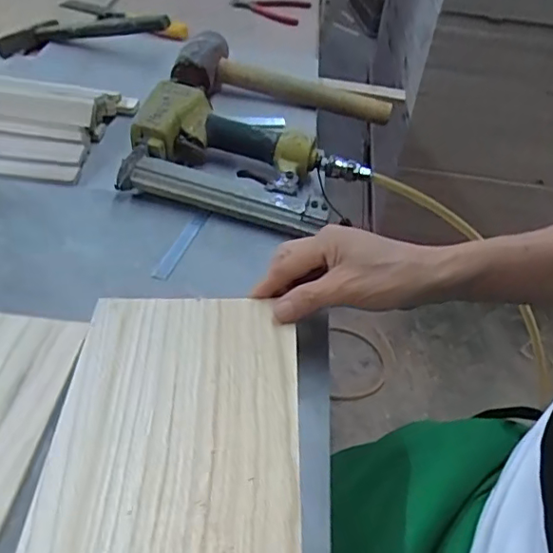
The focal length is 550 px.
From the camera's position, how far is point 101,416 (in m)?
0.35

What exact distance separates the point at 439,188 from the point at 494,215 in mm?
145

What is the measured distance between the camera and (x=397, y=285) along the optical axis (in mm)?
375

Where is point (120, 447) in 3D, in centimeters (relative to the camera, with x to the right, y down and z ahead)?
(-9.5, 10.3, 33.5)

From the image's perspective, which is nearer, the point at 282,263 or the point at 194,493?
the point at 194,493

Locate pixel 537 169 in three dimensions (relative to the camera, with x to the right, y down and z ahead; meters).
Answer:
(0.573, -0.235, 1.212)

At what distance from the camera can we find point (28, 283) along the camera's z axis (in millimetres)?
461

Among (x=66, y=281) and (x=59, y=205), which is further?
(x=59, y=205)

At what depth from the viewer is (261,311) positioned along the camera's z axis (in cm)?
41.2

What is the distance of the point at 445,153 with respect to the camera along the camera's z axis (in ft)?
3.93

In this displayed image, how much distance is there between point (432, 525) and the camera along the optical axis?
381mm

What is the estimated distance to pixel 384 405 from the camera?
3.951 ft

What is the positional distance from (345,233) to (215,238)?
0.17 meters

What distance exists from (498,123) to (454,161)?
11.5cm

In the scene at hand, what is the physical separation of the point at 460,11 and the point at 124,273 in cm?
88.2

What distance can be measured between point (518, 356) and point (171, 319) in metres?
1.22

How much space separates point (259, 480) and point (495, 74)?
105.2 centimetres

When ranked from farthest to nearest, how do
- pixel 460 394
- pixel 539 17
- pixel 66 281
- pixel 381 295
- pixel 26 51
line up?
pixel 460 394, pixel 539 17, pixel 26 51, pixel 66 281, pixel 381 295

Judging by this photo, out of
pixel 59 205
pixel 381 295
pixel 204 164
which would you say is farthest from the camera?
pixel 204 164

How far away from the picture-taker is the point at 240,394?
0.36m

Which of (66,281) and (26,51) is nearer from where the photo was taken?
(66,281)

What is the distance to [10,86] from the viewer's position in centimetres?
61.1

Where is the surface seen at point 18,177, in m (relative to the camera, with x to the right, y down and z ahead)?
(-0.260, -0.100, 0.556)
